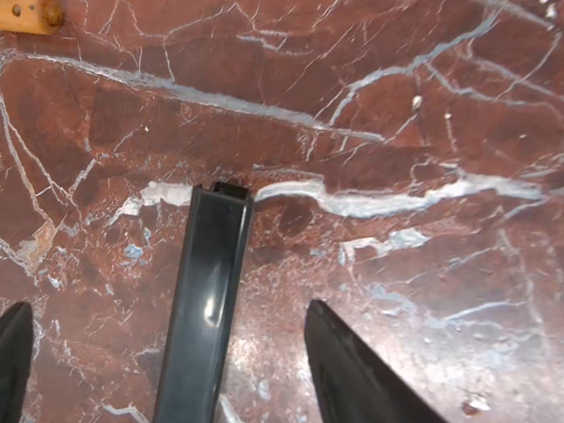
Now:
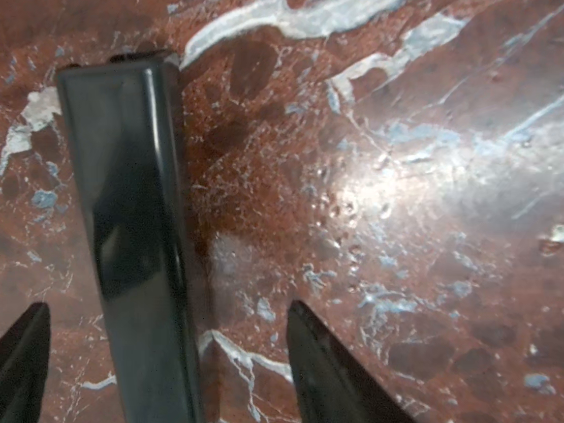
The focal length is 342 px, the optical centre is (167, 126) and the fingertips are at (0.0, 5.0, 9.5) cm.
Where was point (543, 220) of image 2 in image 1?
[465, 387]
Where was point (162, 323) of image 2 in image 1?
[206, 366]
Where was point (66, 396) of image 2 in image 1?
[88, 413]
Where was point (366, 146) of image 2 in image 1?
[356, 293]
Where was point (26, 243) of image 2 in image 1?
[107, 278]
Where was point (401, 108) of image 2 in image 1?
[382, 277]
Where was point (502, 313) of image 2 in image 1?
out of view
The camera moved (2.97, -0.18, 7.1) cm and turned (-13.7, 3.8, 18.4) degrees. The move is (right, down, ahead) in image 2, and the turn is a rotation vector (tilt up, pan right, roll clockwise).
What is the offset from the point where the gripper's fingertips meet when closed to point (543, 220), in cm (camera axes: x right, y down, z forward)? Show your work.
In image 1: (465, 387)
Lens distortion: small
Without the rotation = (465, 387) rotated by (13.7, -3.8, -18.4) degrees = (444, 185)
Shift in x = 444 - 543 = -99 px
Pixels from centre = 444 - 167 = 277 px
Depth = (focal length * move right - pixels from centre * move ahead) / shift = (342 * 2.97 - 277 * 7.1) / (-99) = (1015.74 - 1966.7) / (-99) = -950.96 / (-99) = 9.6 cm
Right of the camera = (x - centre x) * depth / focal length = (543 - 167) * 9.6 / 342 = 10.6 cm
Down from the camera = (y - centre y) * depth / focal length = (220 - 126) * 9.6 / 342 = 2.6 cm
From the fingertips = (right, down, depth) - fingertips = (10.6, 2.6, 9.6) - (0.0, 5.0, 9.5) = (10.6, -2.4, 0.1) cm
Between the fingers? no
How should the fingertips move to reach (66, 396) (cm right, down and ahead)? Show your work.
In image 1: (88, 413)
Lens distortion: small
Without the rotation = (88, 413) rotated by (13.7, -3.8, -18.4) degrees = (148, 309)
Shift in y = 309 - 396 = -87 px
Pixels from centre = 309 - 126 = 183 px
Depth = (focal length * move down - pixels from centre * move ahead) / shift = (342 * (-0.18) - 183 * 7.1) / (-87) = (-61.56 - 1299.3) / (-87) = -1360.86 / (-87) = 15.6 cm
Right of the camera: about -4.6 cm
Down from the camera: about 11.6 cm
From the fingertips = (right, down, depth) - fingertips = (-4.6, 11.6, 15.6) - (0.0, 5.0, 9.5) = (-4.6, 6.6, 6.1) cm
Between the fingers? no
